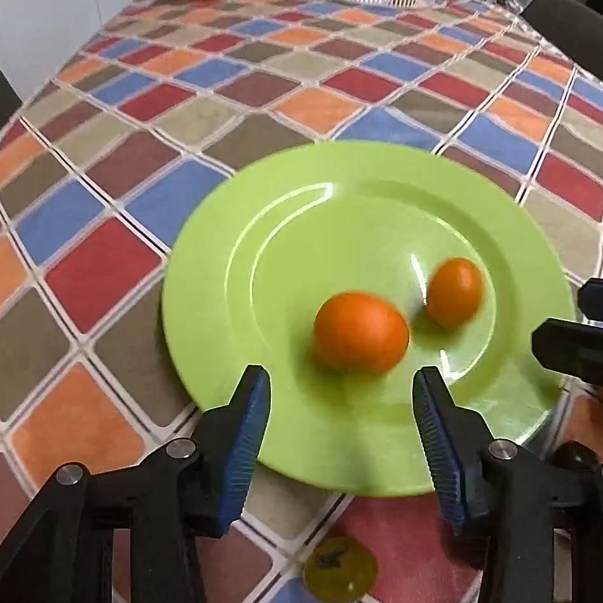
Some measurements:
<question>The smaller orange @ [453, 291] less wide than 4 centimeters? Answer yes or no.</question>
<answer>yes</answer>
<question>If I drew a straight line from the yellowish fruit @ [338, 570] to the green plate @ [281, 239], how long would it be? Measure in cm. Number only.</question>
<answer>17.2</answer>
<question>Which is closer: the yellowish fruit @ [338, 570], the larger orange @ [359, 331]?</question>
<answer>yellowish fruit</answer>
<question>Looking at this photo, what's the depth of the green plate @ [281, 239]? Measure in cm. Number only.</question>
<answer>22.3</answer>
